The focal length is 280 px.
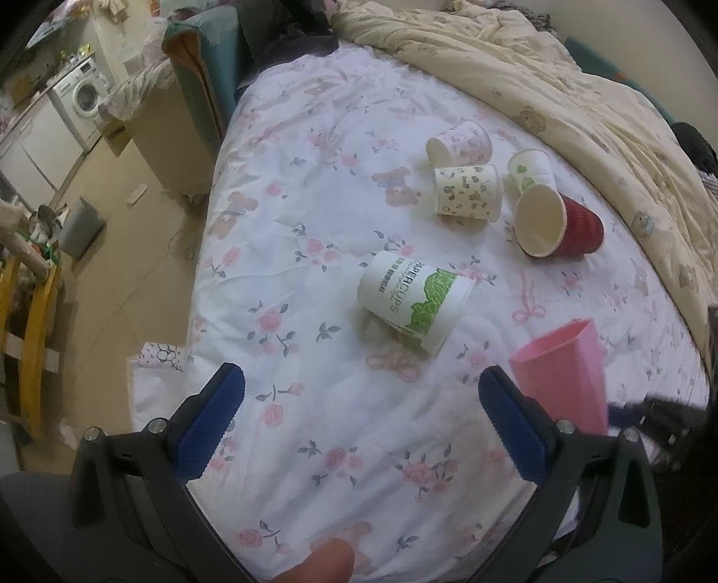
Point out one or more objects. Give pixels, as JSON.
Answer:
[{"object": "washing machine", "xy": [83, 95]}, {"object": "cream quilt", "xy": [561, 90]}]

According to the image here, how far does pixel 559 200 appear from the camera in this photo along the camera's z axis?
226 millimetres

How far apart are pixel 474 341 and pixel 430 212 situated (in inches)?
6.09

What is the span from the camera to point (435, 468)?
0.620 feet

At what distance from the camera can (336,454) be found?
0.620ft

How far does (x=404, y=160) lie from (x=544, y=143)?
30.9 centimetres

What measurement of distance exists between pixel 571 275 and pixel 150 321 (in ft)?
3.445

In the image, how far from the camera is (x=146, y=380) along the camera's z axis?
0.485 meters

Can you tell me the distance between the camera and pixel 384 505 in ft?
0.561

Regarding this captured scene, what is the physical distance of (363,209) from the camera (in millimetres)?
299

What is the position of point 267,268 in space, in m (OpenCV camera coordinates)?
(-0.088, -0.018, 0.252)

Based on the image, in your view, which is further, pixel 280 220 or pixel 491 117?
pixel 491 117

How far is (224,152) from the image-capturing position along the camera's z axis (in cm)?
33.9

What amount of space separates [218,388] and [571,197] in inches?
19.23

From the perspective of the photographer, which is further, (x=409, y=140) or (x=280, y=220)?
(x=409, y=140)

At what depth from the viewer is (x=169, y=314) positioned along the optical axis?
715 mm

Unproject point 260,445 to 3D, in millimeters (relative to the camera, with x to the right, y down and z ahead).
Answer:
(-78, 123, 180)

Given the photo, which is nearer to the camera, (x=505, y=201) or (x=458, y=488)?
(x=458, y=488)
